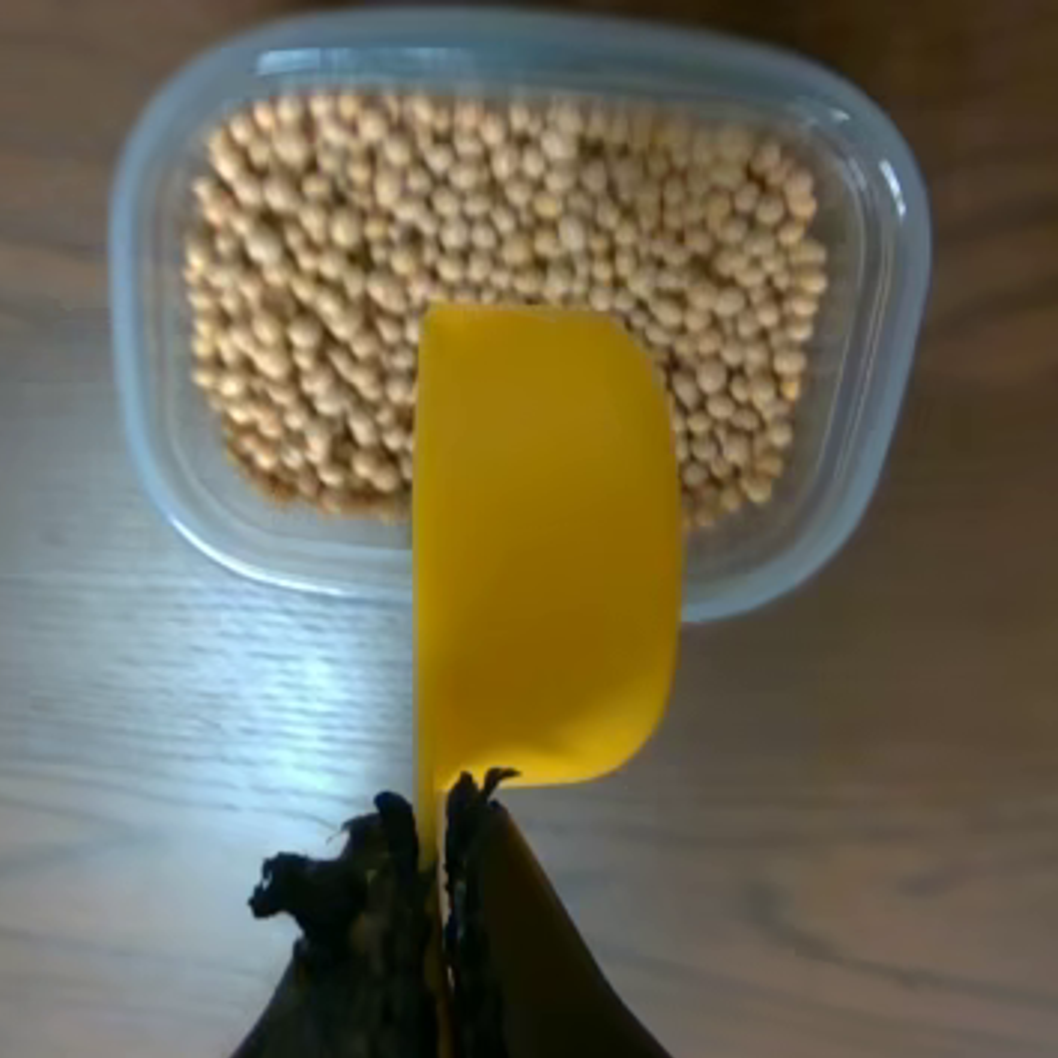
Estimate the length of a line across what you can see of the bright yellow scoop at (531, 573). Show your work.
Real size: about 3.0 cm
Edge pixels: (416, 573), (679, 573)
Size in the image = 679 - 416 = 263 px
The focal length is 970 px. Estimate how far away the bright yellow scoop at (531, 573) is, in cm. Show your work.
Depth = focal length * real size / size in the image = 970 * 3.0 / 263 = 11.1 cm
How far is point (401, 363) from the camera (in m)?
0.217
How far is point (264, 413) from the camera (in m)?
0.222
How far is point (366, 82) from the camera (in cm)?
19.0
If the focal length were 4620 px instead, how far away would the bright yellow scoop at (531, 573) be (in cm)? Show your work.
Depth = focal length * real size / size in the image = 4620 * 3.0 / 263 = 52.7 cm
